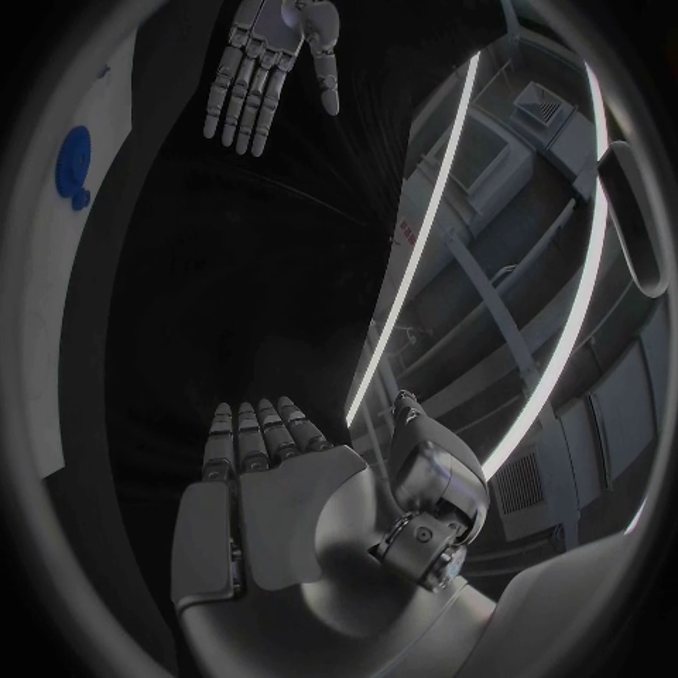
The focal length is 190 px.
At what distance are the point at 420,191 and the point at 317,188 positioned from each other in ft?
7.320

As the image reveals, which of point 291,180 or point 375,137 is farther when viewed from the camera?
point 375,137

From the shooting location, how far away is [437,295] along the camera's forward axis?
2351mm

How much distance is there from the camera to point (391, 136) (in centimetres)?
88.7

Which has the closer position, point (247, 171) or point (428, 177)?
point (247, 171)

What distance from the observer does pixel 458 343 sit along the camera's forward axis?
210.2cm

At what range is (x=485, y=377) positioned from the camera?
1.942 meters

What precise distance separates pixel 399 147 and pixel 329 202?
0.692 meters

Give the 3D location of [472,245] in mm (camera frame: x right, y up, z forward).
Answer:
(1738, 939, 1925)

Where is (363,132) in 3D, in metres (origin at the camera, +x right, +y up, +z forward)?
(0.145, 0.817, 0.730)

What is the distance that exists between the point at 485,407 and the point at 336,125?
275.9cm

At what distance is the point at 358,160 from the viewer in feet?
2.591

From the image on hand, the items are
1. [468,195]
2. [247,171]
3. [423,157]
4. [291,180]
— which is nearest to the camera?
[247,171]

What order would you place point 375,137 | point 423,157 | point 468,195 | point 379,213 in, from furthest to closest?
1. point 423,157
2. point 468,195
3. point 379,213
4. point 375,137

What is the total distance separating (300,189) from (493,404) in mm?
2736

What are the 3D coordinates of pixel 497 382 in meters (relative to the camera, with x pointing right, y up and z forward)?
(2.059, -0.444, 1.858)

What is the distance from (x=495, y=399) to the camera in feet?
6.125

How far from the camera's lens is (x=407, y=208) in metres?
2.387

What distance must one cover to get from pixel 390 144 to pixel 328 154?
524mm

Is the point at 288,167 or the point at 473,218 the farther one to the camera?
the point at 473,218

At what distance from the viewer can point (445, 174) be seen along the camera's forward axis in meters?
1.265

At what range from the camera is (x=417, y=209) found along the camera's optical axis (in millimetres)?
2271

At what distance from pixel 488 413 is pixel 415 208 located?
2415 millimetres
